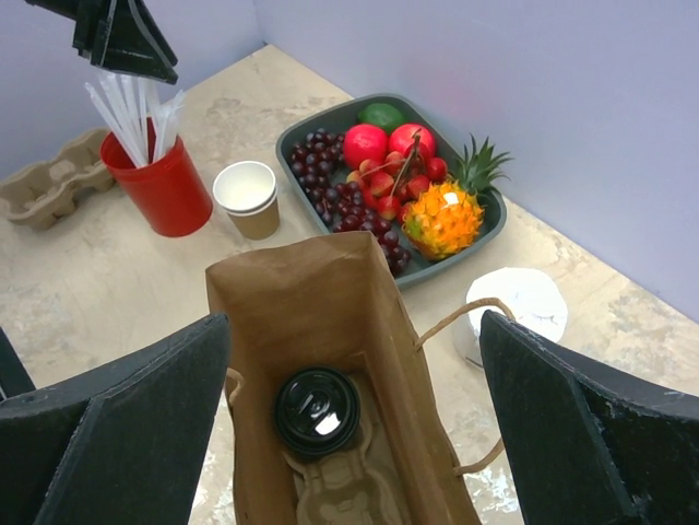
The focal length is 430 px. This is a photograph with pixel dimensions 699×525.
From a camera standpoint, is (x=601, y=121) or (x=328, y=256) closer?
(x=328, y=256)

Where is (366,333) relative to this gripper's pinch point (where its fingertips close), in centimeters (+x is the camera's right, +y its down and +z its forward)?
(1.0, 4.6, 28.3)

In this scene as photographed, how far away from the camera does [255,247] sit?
670mm

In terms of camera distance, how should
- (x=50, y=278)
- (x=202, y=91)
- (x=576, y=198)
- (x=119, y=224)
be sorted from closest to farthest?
(x=576, y=198)
(x=50, y=278)
(x=119, y=224)
(x=202, y=91)

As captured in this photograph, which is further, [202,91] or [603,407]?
[202,91]

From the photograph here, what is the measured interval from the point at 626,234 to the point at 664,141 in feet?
0.478

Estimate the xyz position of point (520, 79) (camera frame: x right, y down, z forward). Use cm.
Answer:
(21.4, -25.0, 56.3)

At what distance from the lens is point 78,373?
578 mm

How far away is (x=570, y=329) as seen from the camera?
58.7cm

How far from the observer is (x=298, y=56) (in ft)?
2.961

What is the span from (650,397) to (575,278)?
0.615 meters

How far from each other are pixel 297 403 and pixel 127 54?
1.310 ft

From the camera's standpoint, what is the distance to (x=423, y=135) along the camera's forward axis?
689 mm

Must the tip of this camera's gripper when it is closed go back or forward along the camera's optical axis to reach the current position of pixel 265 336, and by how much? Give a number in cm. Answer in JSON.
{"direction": "forward", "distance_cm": 22.7}

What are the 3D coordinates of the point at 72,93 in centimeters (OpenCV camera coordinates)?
(-50.7, -31.2, 75.4)

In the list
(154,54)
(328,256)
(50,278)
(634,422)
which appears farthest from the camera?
(50,278)

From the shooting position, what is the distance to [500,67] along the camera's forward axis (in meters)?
0.572

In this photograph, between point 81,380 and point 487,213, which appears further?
point 487,213

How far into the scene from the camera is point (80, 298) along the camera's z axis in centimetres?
63.7

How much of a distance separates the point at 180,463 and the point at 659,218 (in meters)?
0.614

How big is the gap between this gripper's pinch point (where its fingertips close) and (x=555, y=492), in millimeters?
78

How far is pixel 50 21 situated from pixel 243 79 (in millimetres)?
326

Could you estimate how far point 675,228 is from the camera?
52.8 cm

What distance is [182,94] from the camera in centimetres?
62.3

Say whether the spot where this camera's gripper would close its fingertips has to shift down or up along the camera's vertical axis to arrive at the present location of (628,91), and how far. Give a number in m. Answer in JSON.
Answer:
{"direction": "up", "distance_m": 0.216}

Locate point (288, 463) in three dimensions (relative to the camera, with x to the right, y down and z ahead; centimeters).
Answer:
(-7.6, 21.3, 47.0)

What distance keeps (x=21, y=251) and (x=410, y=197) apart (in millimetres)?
627
